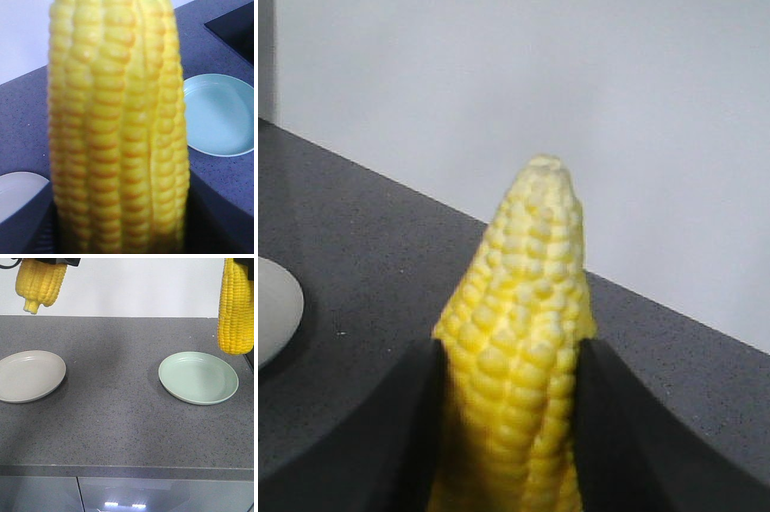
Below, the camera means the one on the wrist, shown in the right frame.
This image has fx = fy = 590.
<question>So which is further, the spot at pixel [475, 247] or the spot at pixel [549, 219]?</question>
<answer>the spot at pixel [475, 247]</answer>
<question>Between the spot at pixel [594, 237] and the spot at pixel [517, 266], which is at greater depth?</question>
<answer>the spot at pixel [594, 237]</answer>
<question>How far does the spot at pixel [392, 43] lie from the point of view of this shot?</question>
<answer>about 79.9 centimeters</answer>
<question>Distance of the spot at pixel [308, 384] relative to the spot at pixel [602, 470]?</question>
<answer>about 56.4 centimeters</answer>
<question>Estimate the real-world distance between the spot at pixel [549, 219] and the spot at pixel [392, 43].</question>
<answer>about 76.8 centimeters</answer>
